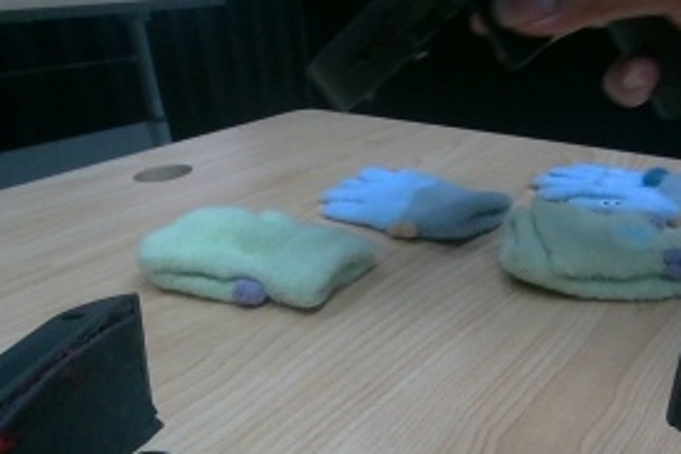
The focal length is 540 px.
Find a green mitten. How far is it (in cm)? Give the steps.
Pixel: (240, 255)
Edges: (140, 248), (369, 267)
Size in pixels = sqrt((369 - 140)^2 + (267 - 248)^2) = 230 px
Actual size ≈ 11.6 cm
Distance from the camera = focal length * actual size / size in pixels = 540 * 11.6 / 230 = 27.2 cm
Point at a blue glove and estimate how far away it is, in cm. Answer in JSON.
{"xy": [400, 203], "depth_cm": 34.1}
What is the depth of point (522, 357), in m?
0.22
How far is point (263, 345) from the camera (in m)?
0.23
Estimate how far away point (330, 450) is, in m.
0.18
